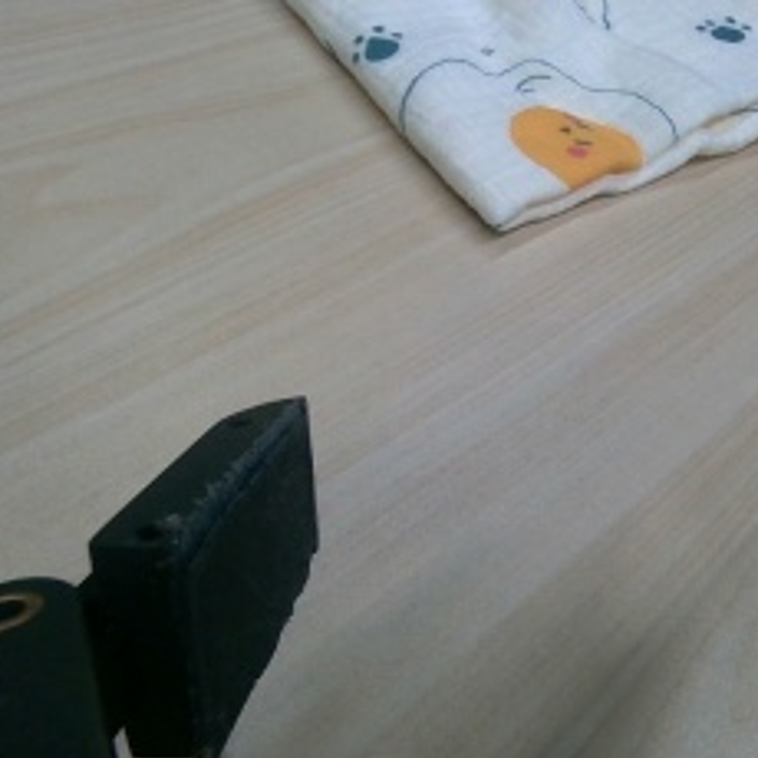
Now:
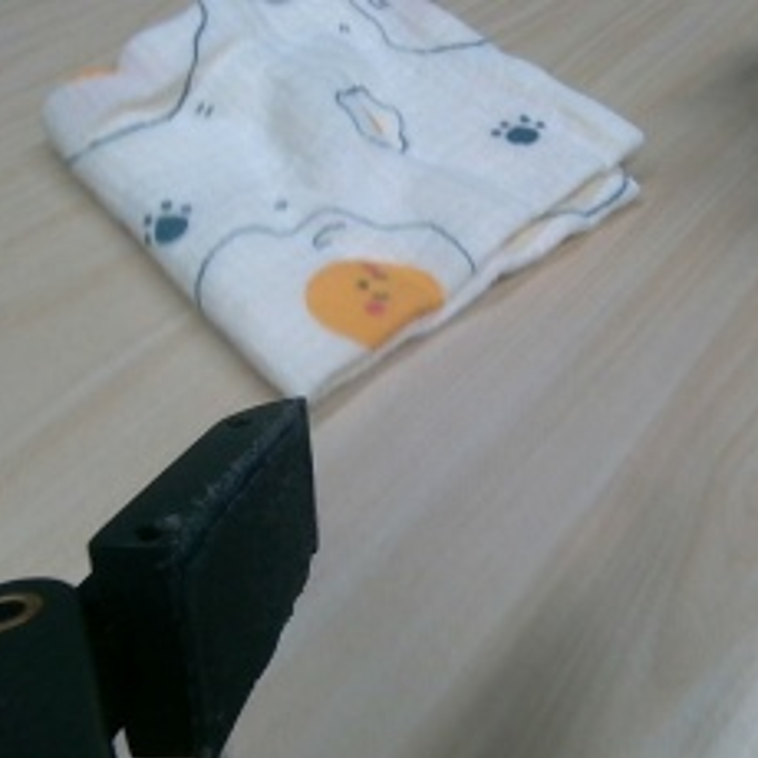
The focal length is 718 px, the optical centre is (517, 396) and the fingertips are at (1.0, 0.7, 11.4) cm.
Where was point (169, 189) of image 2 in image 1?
[382, 16]
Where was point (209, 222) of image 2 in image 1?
[419, 48]
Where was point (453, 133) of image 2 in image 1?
[657, 22]
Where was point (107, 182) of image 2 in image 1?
[319, 4]
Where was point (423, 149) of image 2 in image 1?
[627, 32]
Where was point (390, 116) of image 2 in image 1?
[595, 2]
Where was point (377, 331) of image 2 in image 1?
[577, 173]
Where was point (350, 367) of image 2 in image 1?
[548, 201]
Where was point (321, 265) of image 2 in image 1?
[525, 106]
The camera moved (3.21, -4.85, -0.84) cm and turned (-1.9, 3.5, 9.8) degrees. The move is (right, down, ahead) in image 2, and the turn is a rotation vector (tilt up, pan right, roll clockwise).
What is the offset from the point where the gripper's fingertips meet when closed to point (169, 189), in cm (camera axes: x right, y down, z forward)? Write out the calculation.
Same point in image 1: (382, 16)
Lens distortion: small
With the camera's turn undone = (382, 16) rotated by (1.9, -3.5, -9.8) degrees = (266, 12)
Disparity in y = 12 - 189 = -177 px
Pixels from centre = 12 - 396 = -384 px
Depth = (focal length * move down - pixels from centre * move ahead) / disparity = (718 * (-4.85) - (-384) * (-0.84)) / (-177) = (-3482.3 - 322.56) / (-177) = -3804.86 / (-177) = 21.5 cm
Right of the camera = (x - centre x) * depth / focal length = (169 - 517) * 21.5 / 718 = -10.4 cm
Down from the camera = (y - centre y) * depth / focal length = (189 - 396) * 21.5 / 718 = -6.2 cm
Offset = (right, down, depth) - fingertips = (-10.4, -6.2, 21.5) - (1.0, 0.7, 11.4) = (-11.4, -6.9, 10.1) cm
Between the fingers? no
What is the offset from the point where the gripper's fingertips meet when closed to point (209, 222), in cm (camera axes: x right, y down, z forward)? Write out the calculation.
Same point in image 1: (419, 48)
Lens distortion: small
With the camera's turn undone = (419, 48) rotated by (1.9, -3.5, -9.8) degrees = (310, 40)
Disparity in y = 40 - 222 = -182 px
Pixels from centre = 40 - 396 = -356 px
Depth = (focal length * move down - pixels from centre * move ahead) / disparity = (718 * (-4.85) - (-356) * (-0.84)) / (-182) = (-3482.3 - 299.04) / (-182) = -3781.34 / (-182) = 20.8 cm
Right of the camera = (x - centre x) * depth / focal length = (209 - 517) * 20.8 / 718 = -8.9 cm
Down from the camera = (y - centre y) * depth / focal length = (222 - 396) * 20.8 / 718 = -5.0 cm
Offset = (right, down, depth) - fingertips = (-8.9, -5.0, 20.8) - (1.0, 0.7, 11.4) = (-9.9, -5.7, 9.4) cm
Between the fingers? no
